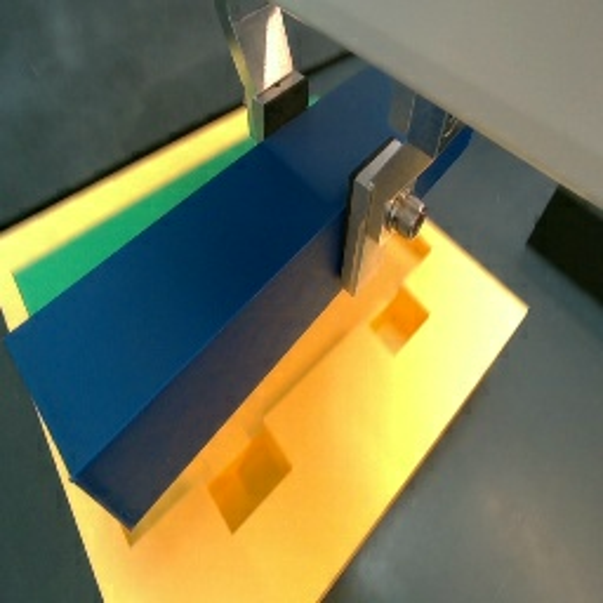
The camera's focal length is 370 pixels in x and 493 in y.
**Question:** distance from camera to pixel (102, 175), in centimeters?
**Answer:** 32 centimeters

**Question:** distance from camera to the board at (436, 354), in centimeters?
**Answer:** 19 centimeters

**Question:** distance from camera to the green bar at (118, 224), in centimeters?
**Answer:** 19 centimeters

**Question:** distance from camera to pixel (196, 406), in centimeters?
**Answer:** 10 centimeters

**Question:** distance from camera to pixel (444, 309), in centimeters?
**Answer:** 21 centimeters

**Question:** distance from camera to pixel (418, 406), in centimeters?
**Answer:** 18 centimeters

